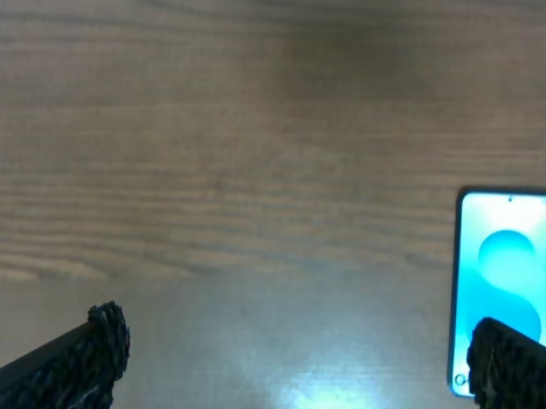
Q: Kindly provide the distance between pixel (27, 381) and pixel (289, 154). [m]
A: 0.256
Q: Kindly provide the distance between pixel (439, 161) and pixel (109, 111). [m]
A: 0.275
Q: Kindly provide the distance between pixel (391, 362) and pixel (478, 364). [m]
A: 0.222
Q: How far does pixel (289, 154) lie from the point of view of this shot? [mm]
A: 309
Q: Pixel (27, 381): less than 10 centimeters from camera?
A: Yes
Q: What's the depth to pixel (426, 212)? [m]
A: 0.294
